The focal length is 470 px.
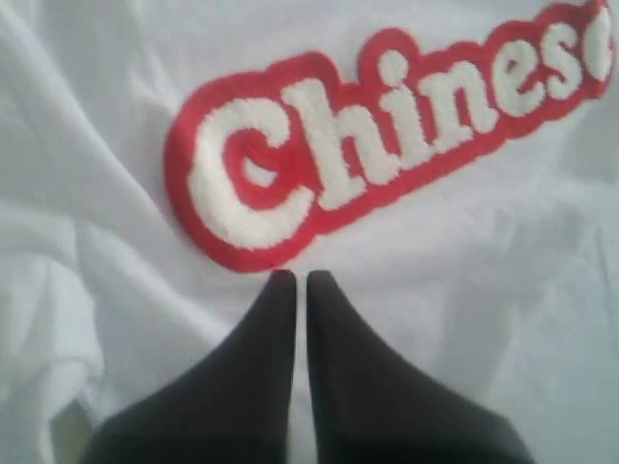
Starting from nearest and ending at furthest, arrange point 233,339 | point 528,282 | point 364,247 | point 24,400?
point 233,339
point 24,400
point 364,247
point 528,282

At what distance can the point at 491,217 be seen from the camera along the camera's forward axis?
280 mm

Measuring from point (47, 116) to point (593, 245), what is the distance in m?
0.33

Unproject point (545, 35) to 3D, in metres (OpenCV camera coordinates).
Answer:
(0.142, -0.105, 0.288)

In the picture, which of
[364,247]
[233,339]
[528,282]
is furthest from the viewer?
[528,282]

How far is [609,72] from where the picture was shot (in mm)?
310

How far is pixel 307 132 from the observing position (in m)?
0.22

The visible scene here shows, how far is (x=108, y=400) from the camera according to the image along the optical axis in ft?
0.64

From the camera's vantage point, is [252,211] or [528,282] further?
[528,282]

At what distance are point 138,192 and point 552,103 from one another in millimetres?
248

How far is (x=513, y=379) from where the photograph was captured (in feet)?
0.99

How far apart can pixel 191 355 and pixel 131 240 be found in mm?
57

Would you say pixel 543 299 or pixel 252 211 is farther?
pixel 543 299

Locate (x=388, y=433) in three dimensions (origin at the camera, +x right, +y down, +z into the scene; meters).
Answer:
(0.010, 0.028, 0.061)

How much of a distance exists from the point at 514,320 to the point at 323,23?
0.690ft

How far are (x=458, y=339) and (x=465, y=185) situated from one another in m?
0.09

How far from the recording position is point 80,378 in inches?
7.34

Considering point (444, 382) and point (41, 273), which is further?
point (444, 382)

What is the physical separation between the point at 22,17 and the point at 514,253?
27.3 cm

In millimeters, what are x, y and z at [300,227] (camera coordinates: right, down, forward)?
(-3, 8, 225)

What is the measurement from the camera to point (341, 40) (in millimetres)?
227

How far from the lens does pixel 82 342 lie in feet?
0.61

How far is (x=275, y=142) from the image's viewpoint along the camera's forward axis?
0.707 feet
